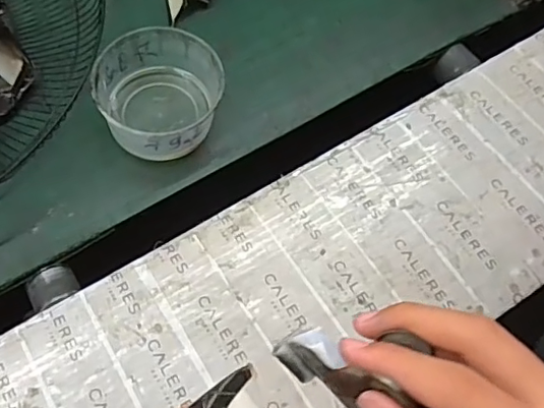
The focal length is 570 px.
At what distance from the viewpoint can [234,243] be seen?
49.3cm

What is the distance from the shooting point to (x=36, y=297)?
1.576ft

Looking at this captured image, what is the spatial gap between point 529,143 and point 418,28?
17.2 centimetres

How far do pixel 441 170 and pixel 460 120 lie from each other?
2.48 inches

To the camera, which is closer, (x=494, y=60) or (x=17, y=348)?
(x=17, y=348)

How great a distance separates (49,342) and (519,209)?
0.426m

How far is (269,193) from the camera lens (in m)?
0.519

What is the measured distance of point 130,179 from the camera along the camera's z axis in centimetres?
52.3

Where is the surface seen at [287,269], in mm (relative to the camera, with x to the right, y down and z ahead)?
(11, 55, 490)

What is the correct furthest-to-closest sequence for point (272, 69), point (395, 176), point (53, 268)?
1. point (272, 69)
2. point (395, 176)
3. point (53, 268)

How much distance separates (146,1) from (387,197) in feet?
1.152

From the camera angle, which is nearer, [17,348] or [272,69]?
[17,348]

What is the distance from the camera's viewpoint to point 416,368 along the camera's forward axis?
235 mm

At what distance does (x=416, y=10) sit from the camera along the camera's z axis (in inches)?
25.86

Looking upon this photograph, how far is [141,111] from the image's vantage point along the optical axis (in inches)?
21.63

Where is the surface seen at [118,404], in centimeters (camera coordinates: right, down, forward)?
(-11.7, 15.1, 42.4)

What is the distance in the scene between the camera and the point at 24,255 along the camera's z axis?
480mm

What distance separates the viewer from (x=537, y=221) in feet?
1.787

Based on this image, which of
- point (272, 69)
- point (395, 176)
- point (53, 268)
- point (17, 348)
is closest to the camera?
point (17, 348)

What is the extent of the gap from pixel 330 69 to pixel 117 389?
38.0cm

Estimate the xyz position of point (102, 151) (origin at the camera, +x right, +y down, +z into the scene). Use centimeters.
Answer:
(-16.3, -5.1, 52.6)

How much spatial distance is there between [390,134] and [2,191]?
371 millimetres

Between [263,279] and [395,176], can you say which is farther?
[395,176]
